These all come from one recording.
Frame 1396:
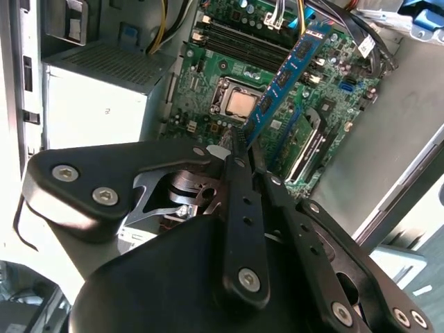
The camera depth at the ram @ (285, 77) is 0.167 meters.
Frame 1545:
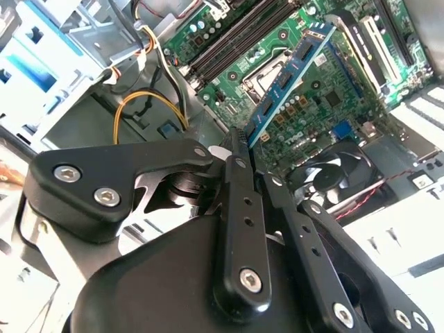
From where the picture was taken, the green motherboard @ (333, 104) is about 0.357 meters away.
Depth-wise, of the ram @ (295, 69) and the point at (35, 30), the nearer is the ram @ (295, 69).
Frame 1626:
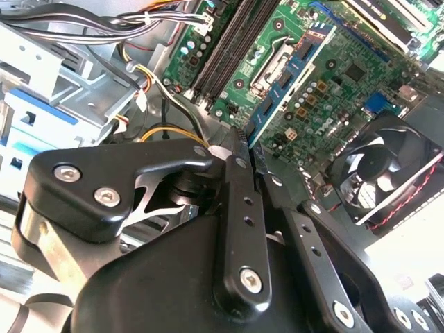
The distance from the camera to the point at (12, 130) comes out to 0.187 meters.
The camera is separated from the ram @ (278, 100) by 0.152 meters.
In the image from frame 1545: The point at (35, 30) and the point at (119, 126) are 0.193 meters apart.
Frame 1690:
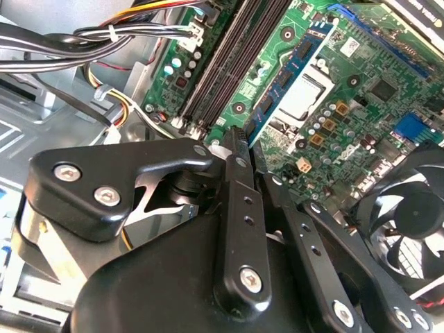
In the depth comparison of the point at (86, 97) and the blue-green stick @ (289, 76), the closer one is the blue-green stick @ (289, 76).
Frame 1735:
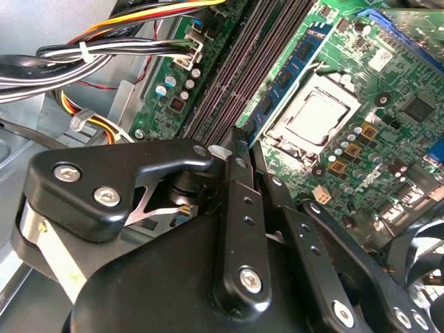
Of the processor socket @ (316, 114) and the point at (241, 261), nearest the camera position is the point at (241, 261).
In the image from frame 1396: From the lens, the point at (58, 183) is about 0.072 meters away.
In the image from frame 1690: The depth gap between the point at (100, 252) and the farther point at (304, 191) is 0.239 meters.
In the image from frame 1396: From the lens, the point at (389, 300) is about 0.083 meters away.
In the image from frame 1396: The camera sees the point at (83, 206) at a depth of 0.071 meters.
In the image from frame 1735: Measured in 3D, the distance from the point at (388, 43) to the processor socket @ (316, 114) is 0.065 meters.
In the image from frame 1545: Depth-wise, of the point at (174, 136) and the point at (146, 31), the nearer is the point at (146, 31).
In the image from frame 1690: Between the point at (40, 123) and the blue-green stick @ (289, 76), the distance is 0.158 meters.
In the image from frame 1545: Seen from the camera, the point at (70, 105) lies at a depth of 0.215 meters.
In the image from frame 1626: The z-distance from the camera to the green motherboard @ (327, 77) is 0.316 meters.
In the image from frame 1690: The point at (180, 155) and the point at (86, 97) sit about 0.162 meters from each other.
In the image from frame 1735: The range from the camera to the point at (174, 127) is 0.217 meters.
